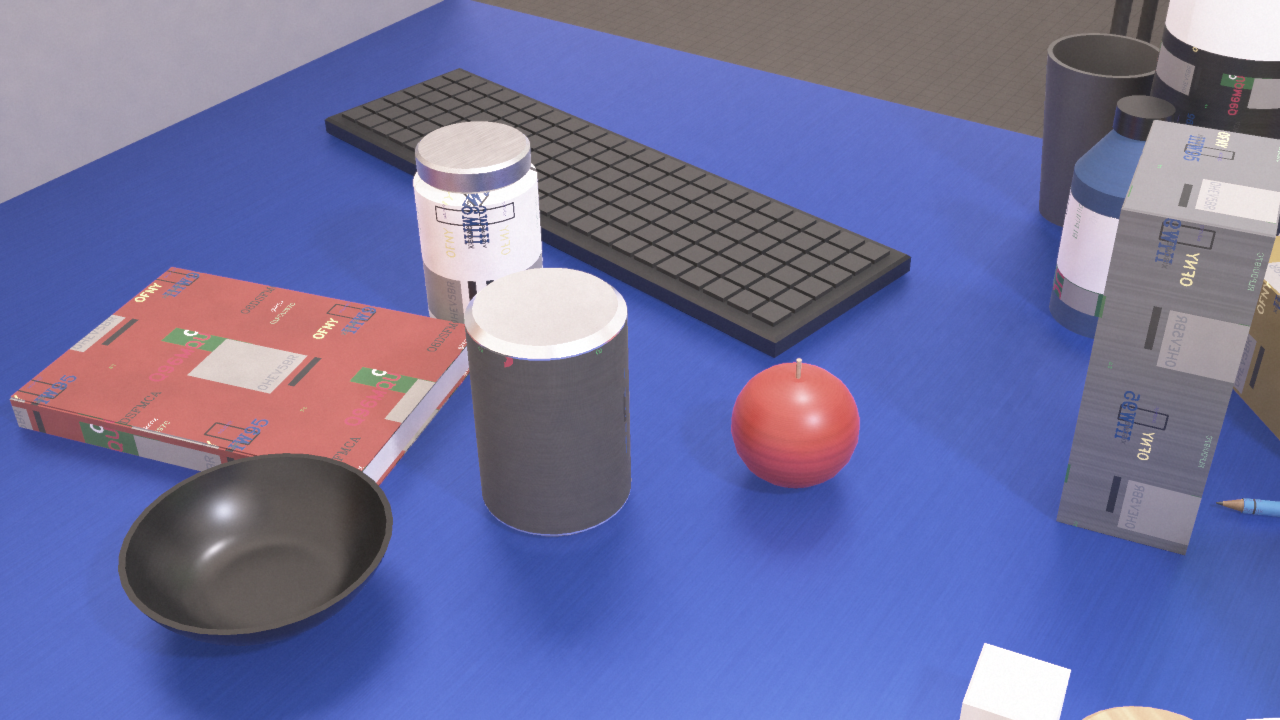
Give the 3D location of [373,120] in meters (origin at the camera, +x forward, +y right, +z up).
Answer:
(1.008, -0.195, 0.175)

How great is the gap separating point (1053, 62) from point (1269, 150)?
258 millimetres

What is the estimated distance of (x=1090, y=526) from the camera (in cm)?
65.4

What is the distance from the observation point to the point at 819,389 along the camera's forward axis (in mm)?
657

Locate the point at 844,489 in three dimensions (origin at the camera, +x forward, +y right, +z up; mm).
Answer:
(683, 102, -64)

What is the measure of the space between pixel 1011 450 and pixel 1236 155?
186mm

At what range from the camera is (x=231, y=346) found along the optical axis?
0.761m

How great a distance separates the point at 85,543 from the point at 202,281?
21.0cm

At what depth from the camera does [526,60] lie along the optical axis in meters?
1.140

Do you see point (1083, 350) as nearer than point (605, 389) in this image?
No

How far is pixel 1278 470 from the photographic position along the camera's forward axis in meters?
0.691

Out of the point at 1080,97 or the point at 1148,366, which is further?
the point at 1080,97

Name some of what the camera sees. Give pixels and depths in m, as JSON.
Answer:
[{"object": "jar", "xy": [474, 211], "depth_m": 0.741}, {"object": "bowl", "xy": [256, 548], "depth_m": 0.648}]

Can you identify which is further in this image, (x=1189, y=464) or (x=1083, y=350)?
(x=1083, y=350)

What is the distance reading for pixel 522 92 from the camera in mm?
1087

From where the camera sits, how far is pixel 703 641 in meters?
0.600

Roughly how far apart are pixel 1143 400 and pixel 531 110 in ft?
1.803

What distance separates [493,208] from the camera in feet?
2.437
